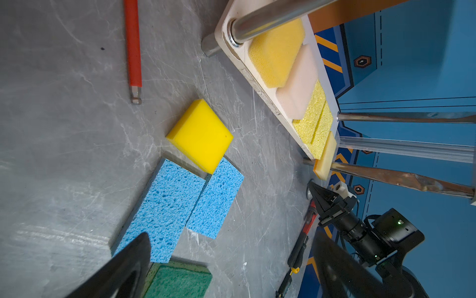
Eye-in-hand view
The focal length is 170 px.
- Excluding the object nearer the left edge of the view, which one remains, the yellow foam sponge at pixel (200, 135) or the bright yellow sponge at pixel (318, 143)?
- The bright yellow sponge
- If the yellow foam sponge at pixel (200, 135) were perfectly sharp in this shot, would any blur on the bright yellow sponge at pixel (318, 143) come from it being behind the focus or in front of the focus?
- Behind the focus
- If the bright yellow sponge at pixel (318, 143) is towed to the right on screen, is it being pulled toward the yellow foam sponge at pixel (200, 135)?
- No
